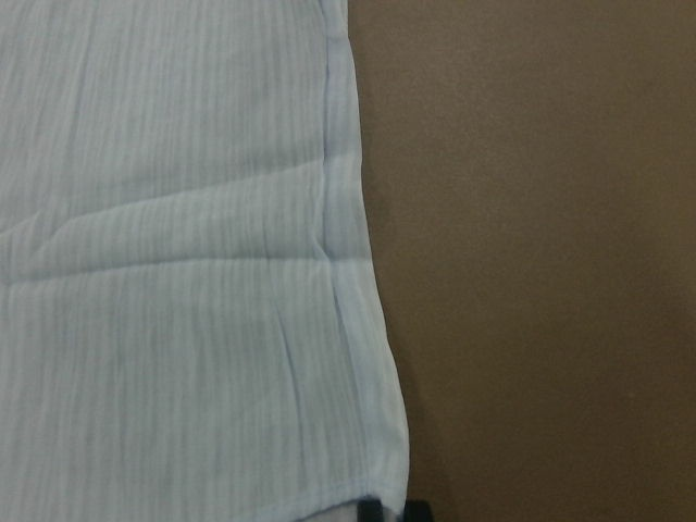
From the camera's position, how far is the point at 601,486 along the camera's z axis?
15.2 cm

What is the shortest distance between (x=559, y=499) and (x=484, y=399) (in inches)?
1.40

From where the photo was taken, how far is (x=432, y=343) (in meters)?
0.173

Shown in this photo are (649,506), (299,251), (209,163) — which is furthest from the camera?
(209,163)

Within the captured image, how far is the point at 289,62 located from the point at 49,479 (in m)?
0.188

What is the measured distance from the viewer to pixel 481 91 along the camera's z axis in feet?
0.695

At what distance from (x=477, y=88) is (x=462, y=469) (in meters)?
0.150

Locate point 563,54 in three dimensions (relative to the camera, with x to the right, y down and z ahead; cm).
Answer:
(9.2, -8.8, 21.5)

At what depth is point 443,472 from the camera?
158 millimetres

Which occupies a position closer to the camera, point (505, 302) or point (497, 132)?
point (505, 302)

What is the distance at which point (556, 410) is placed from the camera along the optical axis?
16.2cm

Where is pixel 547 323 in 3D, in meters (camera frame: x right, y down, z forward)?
(0.068, 0.022, 0.172)

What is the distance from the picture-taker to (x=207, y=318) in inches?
7.21

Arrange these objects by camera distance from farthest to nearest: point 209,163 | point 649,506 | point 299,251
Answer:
point 209,163
point 299,251
point 649,506

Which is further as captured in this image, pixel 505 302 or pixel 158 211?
pixel 158 211

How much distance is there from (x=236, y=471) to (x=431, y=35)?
0.641 ft

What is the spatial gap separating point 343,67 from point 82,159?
4.73 inches

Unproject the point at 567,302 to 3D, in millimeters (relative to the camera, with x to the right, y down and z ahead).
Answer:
(76, 15, 174)

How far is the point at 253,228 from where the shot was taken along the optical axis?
195 millimetres

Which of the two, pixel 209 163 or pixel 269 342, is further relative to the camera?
pixel 209 163

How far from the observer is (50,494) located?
0.166 meters

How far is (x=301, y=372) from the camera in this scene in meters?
0.171

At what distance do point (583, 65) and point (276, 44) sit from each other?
13.5 cm
